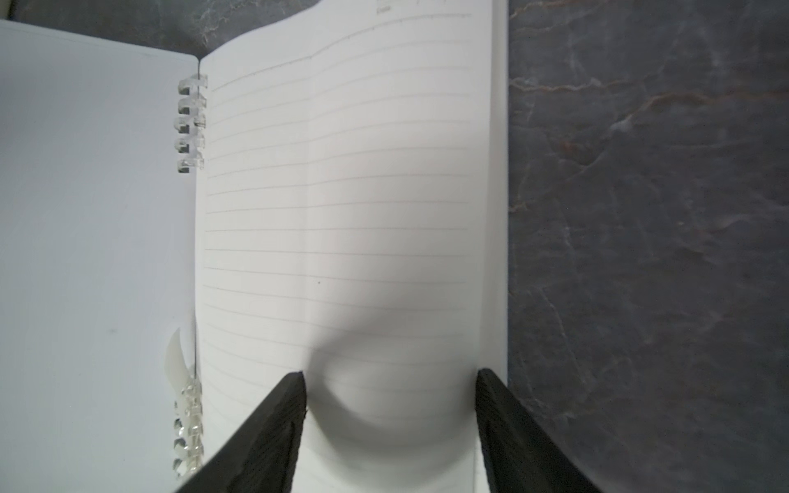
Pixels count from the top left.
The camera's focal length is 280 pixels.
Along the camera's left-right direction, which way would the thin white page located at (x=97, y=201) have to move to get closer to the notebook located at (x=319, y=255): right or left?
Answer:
right
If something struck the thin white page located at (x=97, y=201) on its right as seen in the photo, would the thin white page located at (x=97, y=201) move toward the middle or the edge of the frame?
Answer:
the edge
